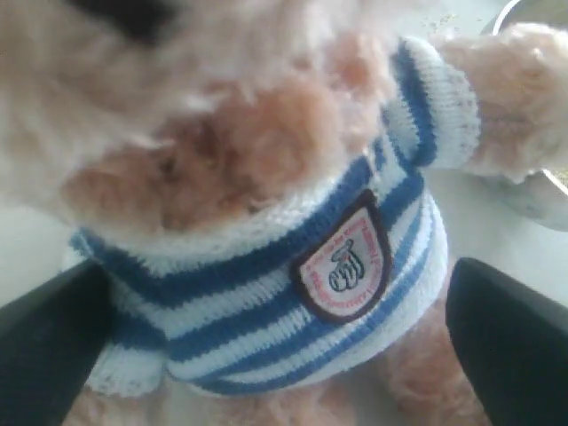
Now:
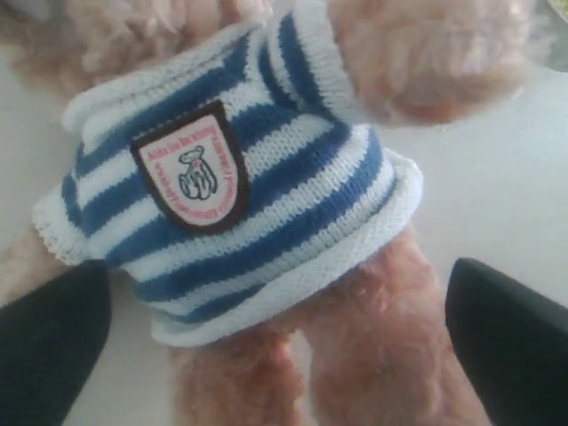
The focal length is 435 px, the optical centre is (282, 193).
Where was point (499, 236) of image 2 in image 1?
out of view
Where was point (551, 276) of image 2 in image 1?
out of view
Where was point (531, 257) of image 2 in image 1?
out of view
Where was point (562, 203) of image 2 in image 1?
out of view
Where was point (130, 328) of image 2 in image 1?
out of view
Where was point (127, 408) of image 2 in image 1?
out of view
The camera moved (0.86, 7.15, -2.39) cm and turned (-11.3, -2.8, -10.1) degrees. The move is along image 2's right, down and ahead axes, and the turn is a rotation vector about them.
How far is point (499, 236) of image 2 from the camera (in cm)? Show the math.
Match in image 1: out of view, so can't triangulate
Depth by eye ~ 26.2 cm
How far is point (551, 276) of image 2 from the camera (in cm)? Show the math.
Match in image 1: out of view, so can't triangulate
Depth by eye ~ 26.6 cm
